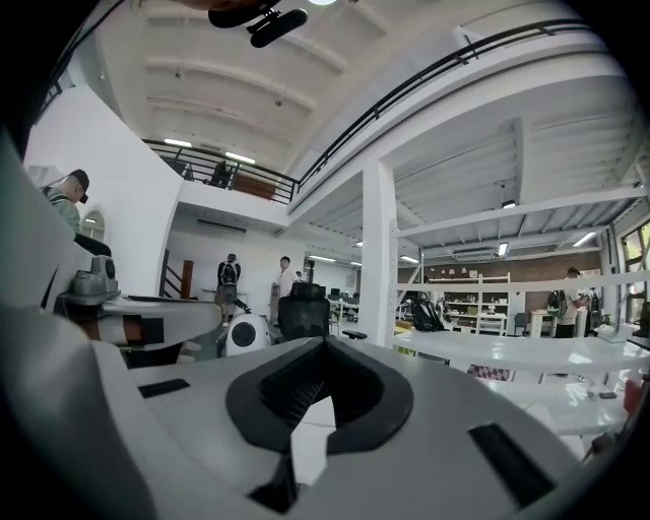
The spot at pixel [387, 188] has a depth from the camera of 1270 mm.
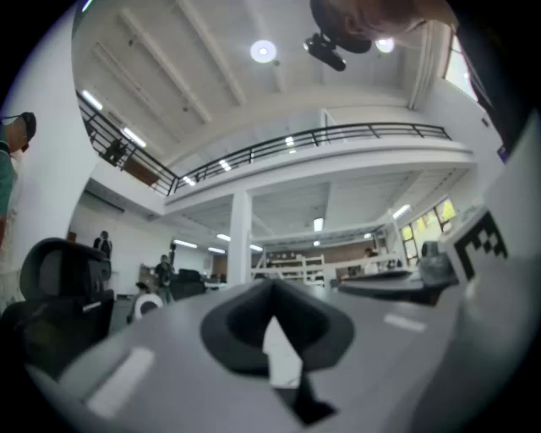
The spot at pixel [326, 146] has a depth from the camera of 1638 mm.
